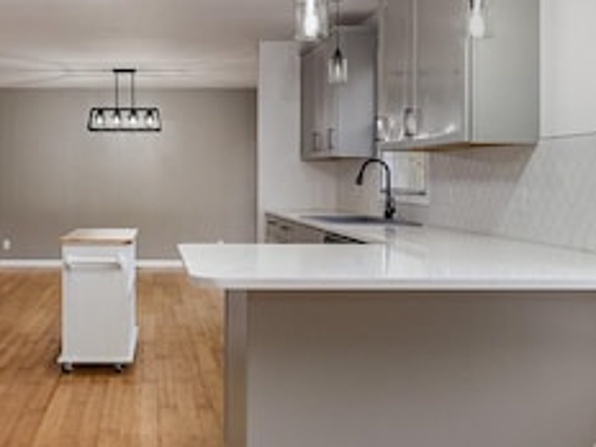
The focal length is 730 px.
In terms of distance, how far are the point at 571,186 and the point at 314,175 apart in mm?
3258

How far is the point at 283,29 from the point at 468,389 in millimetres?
3807

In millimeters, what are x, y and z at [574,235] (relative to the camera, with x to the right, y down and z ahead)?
(1035, 25, 3102)

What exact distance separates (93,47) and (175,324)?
256cm

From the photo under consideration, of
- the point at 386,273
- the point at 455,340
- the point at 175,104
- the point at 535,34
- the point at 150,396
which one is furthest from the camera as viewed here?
the point at 175,104

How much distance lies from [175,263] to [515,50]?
22.1 feet

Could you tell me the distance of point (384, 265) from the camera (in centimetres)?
232

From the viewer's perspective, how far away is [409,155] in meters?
5.17

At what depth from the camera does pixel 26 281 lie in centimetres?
785

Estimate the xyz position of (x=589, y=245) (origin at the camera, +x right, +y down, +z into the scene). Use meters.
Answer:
(1.04, 0.06, 2.98)

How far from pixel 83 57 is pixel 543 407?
219 inches

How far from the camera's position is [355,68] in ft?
17.4

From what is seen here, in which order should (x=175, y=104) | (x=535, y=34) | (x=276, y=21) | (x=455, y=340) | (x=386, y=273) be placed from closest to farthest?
(x=386, y=273), (x=455, y=340), (x=535, y=34), (x=276, y=21), (x=175, y=104)

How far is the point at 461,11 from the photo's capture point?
3234 mm

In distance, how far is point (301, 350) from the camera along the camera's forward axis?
2.39 meters

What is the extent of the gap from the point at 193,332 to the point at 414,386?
3.33m

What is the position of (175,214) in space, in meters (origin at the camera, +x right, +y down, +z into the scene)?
(-1.61, -0.13, 9.24)

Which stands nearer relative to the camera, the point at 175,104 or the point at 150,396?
the point at 150,396

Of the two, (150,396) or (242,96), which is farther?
(242,96)

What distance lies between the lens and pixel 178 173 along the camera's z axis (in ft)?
30.3

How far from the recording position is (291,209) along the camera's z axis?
243 inches

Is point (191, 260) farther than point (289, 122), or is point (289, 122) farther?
point (289, 122)

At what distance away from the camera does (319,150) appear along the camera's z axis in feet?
18.3
